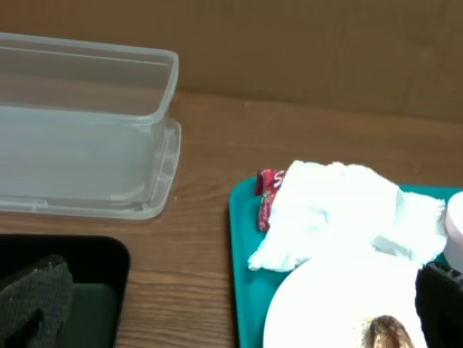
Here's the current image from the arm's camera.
[INFO] the tub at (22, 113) distance to camera (inches): 10.7
[INFO] the napkins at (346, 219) sideways correction (inches; use signs: + is right): +3.5
[INFO] the tub left-right relation to gripper: left
[INFO] end effector advance needed to reach the napkins (inches): 7.7
